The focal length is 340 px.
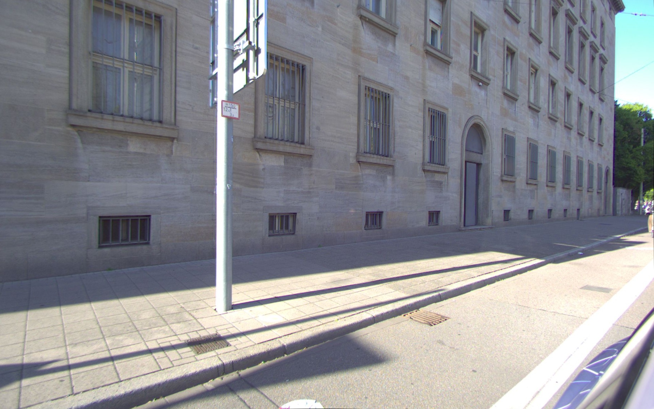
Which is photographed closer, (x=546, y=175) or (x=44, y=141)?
(x=44, y=141)

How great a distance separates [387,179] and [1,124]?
8.87 m

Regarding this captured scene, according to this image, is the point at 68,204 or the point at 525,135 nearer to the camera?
the point at 68,204

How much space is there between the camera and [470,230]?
13.7 meters

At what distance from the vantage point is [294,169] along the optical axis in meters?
8.36

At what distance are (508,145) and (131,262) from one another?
16.7 m

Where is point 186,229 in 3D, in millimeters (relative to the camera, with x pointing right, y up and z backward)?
(-2695, -541, -6694)

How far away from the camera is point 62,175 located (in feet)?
17.8

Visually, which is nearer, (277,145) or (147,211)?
(147,211)

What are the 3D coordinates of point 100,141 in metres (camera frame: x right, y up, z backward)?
(-3.78, 0.96, -5.75)

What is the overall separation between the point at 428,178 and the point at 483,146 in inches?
196

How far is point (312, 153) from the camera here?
8568mm

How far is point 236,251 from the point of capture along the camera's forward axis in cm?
739

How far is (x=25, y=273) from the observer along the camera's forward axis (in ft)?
16.8

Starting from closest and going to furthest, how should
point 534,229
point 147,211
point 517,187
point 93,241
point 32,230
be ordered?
point 32,230 → point 93,241 → point 147,211 → point 534,229 → point 517,187

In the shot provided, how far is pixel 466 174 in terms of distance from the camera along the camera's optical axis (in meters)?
14.1

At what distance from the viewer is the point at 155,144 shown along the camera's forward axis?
6.32 m

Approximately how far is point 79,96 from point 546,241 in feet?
44.0

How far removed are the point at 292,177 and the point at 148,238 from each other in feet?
11.3

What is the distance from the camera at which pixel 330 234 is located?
9.14m

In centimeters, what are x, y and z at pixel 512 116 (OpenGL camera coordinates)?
(952, 404, -1692)

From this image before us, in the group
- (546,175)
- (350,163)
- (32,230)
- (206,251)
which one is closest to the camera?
(32,230)

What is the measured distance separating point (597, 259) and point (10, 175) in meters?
12.6
